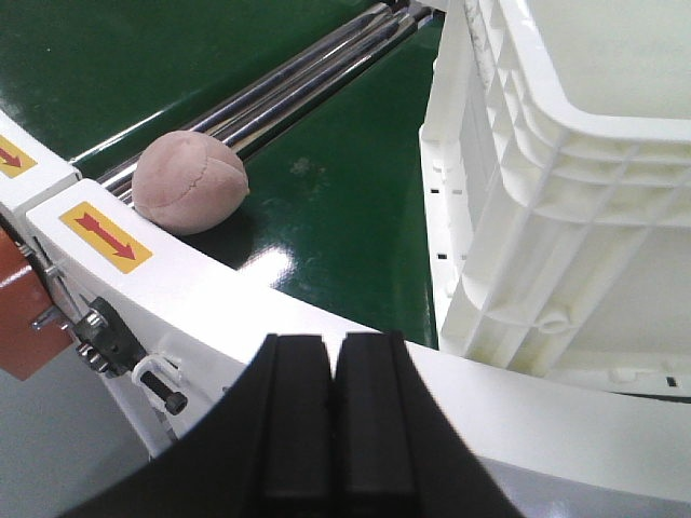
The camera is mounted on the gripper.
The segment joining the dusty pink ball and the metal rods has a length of 261 millimetres.
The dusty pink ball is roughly 81 millimetres across.
